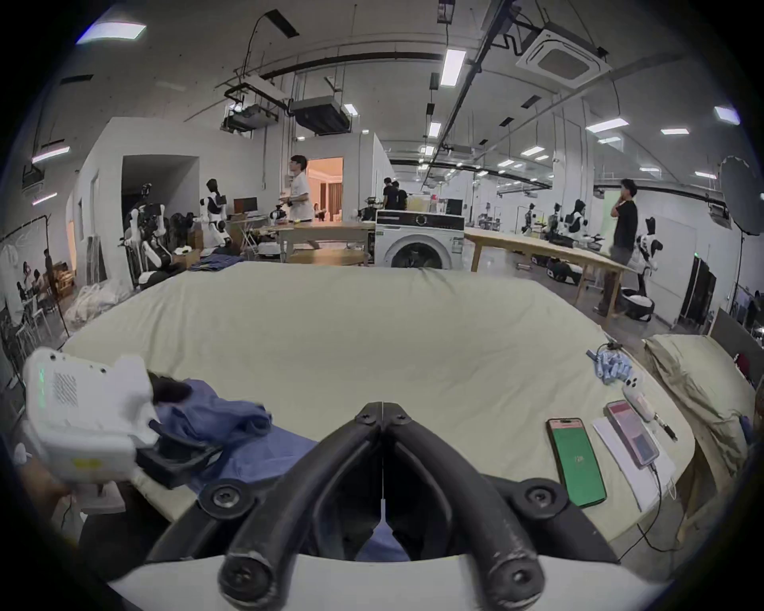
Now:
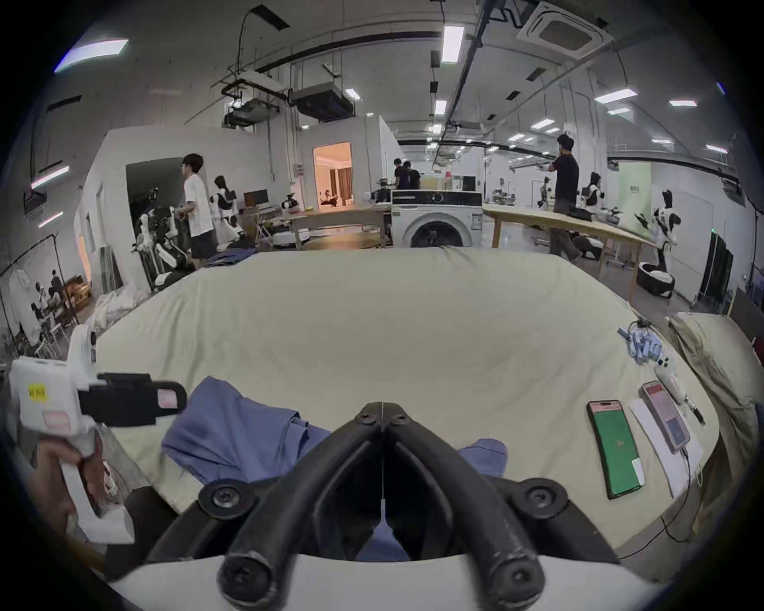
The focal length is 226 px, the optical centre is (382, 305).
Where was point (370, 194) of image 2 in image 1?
[357, 211]
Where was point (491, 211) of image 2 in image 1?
[473, 235]
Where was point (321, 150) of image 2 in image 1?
[314, 163]
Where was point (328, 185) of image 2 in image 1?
[318, 199]
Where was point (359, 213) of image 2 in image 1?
[345, 230]
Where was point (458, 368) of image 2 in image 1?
[427, 382]
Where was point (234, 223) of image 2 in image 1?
[222, 229]
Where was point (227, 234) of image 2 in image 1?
[214, 239]
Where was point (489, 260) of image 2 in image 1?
[467, 283]
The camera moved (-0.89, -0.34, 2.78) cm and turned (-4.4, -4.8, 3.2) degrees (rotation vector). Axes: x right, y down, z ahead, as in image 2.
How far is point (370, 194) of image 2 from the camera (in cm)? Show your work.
Same point in image 1: (357, 211)
Lens distortion: too large to triangulate
Estimated depth: about 266.8 cm
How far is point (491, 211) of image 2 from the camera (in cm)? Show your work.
Same point in image 1: (473, 235)
Lens distortion: too large to triangulate
Estimated depth: about 122.5 cm
